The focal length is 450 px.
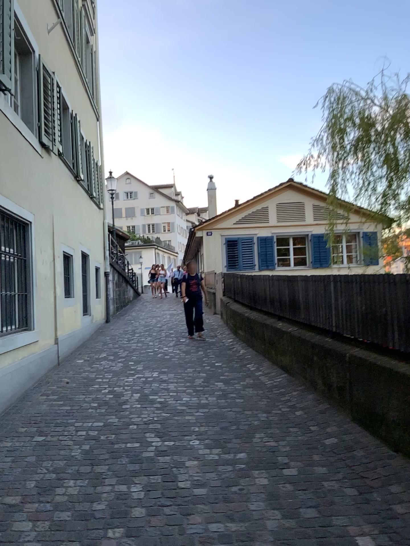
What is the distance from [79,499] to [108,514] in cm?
27

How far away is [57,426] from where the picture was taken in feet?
13.1

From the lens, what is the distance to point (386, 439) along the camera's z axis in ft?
11.2

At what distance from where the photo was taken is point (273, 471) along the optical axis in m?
3.15

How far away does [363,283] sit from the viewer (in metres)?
3.93

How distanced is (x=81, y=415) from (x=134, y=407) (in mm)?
541

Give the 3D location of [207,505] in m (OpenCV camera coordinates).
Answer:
(0.02, 1.42, 2.71)

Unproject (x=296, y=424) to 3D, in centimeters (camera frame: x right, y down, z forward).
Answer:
(83, 141, 407)

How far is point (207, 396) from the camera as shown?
16.3ft

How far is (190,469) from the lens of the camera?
318 cm

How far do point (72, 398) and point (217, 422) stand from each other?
1.64 m

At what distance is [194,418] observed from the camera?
4.27 metres

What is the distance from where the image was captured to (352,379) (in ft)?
13.2

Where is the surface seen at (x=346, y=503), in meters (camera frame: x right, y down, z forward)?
(0.85, 1.42, 2.72)

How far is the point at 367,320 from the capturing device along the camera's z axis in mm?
3873
